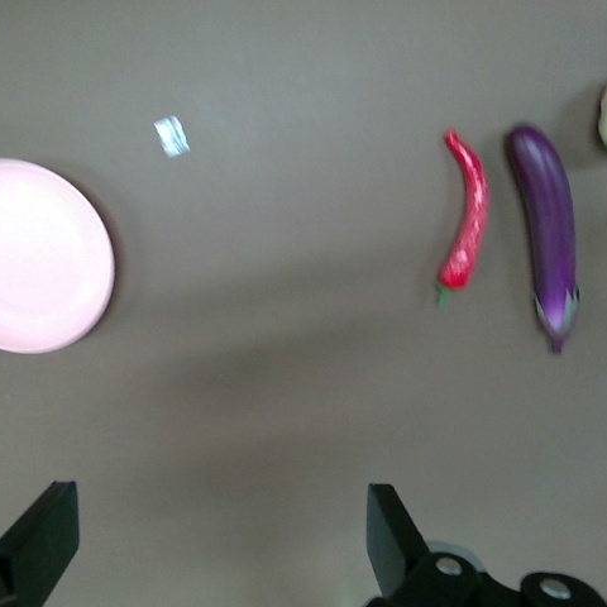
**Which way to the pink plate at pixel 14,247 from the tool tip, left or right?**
The answer is left.

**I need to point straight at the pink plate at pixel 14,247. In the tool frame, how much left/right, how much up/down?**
It's 24.6 centimeters left and 9.6 centimeters up.

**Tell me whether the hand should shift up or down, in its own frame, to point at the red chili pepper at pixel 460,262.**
It's up.

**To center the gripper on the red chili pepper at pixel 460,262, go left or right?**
Easy: right.

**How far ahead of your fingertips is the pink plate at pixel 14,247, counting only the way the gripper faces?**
Approximately 36.3 centimeters.

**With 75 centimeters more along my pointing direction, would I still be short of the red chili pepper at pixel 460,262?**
no

